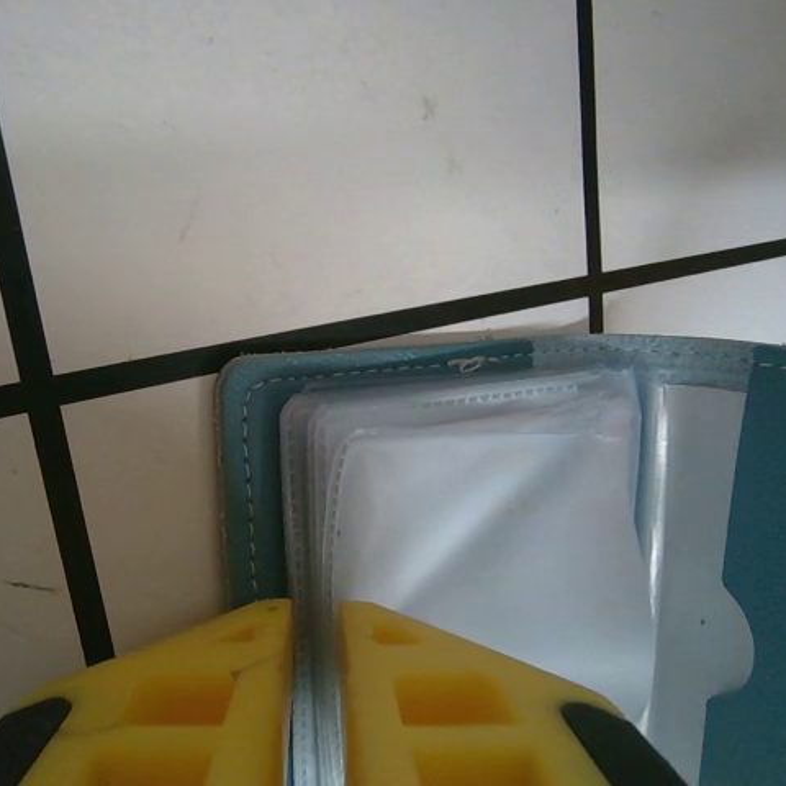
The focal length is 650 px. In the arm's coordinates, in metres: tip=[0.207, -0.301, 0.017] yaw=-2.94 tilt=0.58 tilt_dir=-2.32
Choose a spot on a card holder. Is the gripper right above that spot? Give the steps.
Card holder: pixel (246, 475)
Going straight down, the gripper lands at: (314, 632)
Offset right in the picture ≈ -0.007 m
Offset up in the picture ≈ 0.023 m
Picture right, in the arm's axes = (cos(yaw), sin(yaw)) = (cos(-2.94), sin(-2.94)) = (-0.980, -0.200)
Picture up, in the arm's axes = (-sin(yaw), cos(yaw)) = (0.200, -0.980)
Move = offset right * picture right + offset up * picture up = -0.007 * (-0.980, -0.200) + 0.023 * (0.200, -0.980) = (0.011, -0.021) m
Goal = tip + move = (0.207, -0.301) + (0.011, -0.021) = (0.218, -0.322) m
Length of the move = sqrt(0.011^2 + (-0.021)^2) = 0.024 m
Lined up (within 0.02 m)? 0.024 >= 0.02, so no
